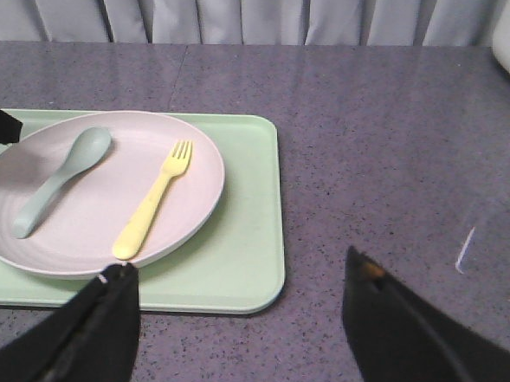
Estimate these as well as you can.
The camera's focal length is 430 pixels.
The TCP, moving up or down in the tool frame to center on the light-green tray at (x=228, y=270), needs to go 12.4 cm down.
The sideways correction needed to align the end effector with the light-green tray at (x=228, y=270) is 0.6 cm to the left.
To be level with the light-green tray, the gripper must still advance 20.0 cm.
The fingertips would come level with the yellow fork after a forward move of 21.9 cm.
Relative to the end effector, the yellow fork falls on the left.
